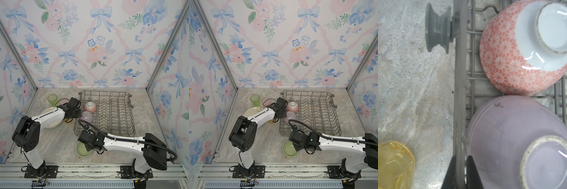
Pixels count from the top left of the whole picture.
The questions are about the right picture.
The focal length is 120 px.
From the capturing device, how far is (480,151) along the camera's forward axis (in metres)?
0.11

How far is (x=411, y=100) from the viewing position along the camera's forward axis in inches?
5.72

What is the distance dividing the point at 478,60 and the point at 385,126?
0.15m

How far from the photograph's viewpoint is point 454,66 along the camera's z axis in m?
0.16

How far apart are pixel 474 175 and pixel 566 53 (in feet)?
0.42

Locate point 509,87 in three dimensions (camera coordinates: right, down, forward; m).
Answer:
(0.043, -0.008, 0.147)

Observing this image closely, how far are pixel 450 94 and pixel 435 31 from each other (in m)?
0.09

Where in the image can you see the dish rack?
[458, 88]

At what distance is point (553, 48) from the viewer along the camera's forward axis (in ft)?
0.38

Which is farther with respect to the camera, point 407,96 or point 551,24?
point 407,96

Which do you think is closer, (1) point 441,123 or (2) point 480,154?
(2) point 480,154

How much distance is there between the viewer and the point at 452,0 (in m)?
0.17

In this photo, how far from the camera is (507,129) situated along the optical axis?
0.10m

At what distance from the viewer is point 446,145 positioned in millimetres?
153

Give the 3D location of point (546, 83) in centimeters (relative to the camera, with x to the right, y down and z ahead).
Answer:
(8.0, -1.1, 13.7)

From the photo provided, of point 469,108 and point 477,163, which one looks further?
point 469,108

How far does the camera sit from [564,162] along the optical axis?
3.86 inches

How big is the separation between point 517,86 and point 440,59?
0.10 metres
